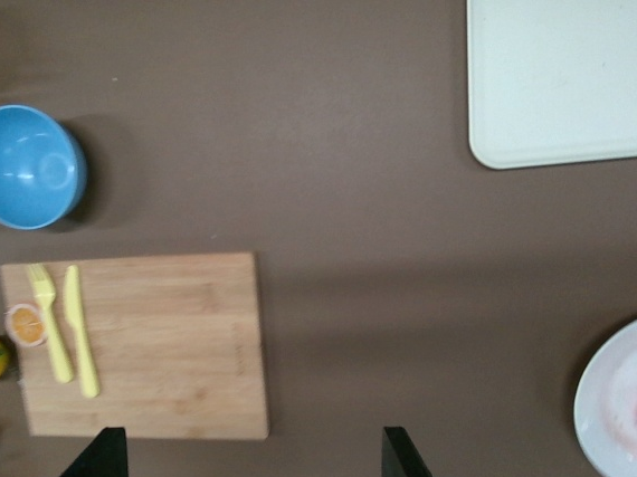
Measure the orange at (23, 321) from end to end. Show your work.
True span ≈ 5.6 cm
Edge pixels: (20, 304), (28, 346)
Apparent span = √((28 - 20)² + (346 - 304)²) = 43 px
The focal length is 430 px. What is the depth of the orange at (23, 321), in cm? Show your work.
Distance = focal length · true span / apparent span = 430 · 5.6 / 43 = 56.0 cm
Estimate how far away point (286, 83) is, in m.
0.477
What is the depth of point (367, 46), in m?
0.459
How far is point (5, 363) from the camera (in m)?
0.567
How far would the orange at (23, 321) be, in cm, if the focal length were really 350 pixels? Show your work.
Distance = focal length · true span / apparent span = 350 · 5.6 / 43 = 45.6 cm
